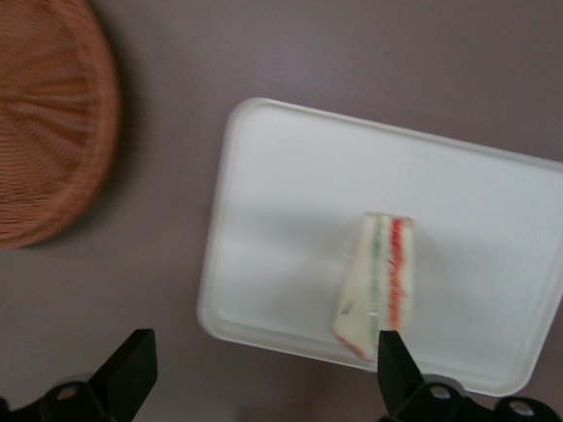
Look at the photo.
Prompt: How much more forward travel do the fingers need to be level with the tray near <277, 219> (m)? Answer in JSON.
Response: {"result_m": 0.244}

